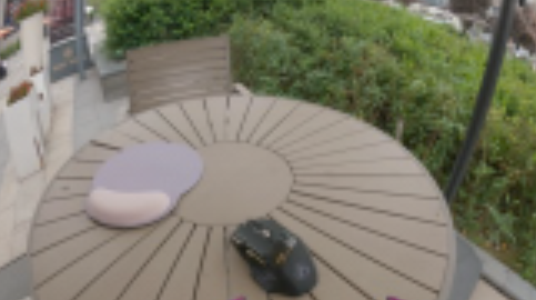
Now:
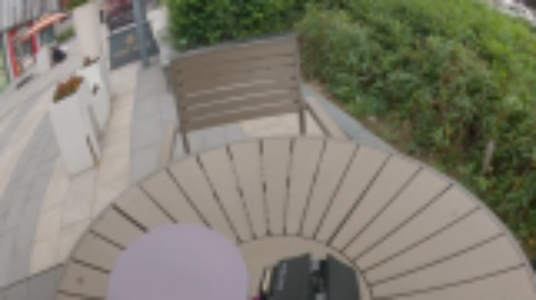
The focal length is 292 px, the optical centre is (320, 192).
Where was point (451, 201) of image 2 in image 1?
[348, 125]
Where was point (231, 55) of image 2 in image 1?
[175, 48]
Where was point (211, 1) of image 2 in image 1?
[147, 12]
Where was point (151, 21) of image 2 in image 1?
[88, 35]
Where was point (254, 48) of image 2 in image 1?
[194, 42]
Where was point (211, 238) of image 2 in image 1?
[173, 147]
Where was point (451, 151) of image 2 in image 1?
hidden
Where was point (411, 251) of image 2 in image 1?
[318, 147]
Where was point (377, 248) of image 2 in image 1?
[294, 146]
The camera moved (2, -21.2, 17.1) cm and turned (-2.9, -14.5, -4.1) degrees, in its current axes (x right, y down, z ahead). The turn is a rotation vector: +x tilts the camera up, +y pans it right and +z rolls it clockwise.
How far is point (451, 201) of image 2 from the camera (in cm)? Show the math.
Match in image 1: (348, 125)
Lens distortion: too large to triangulate
Depth by eye ≈ 50.8 cm
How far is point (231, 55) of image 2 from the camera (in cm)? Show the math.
Match in image 1: (175, 48)
Lens distortion: too large to triangulate
Depth by eye ≈ 95.5 cm
